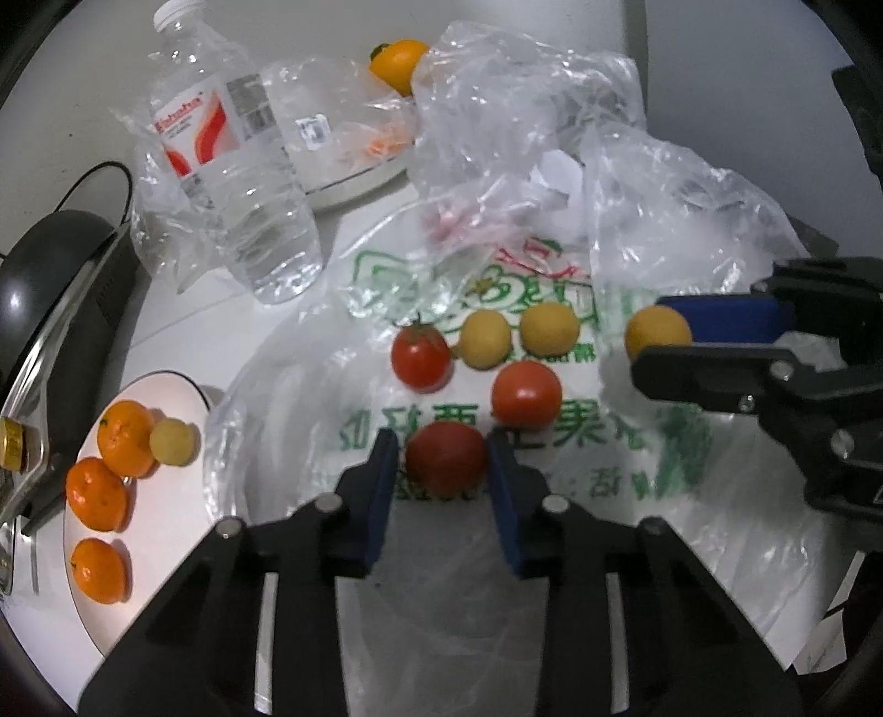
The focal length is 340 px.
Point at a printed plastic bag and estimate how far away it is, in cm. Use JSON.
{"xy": [580, 441], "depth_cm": 12.5}
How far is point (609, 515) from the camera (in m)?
0.104
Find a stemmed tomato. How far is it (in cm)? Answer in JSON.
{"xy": [420, 357], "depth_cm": 13.5}
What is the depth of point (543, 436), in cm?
12.9
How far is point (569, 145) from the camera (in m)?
0.162
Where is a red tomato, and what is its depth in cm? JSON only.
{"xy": [446, 465], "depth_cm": 10.6}
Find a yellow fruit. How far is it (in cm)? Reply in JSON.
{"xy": [656, 332], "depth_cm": 9.2}
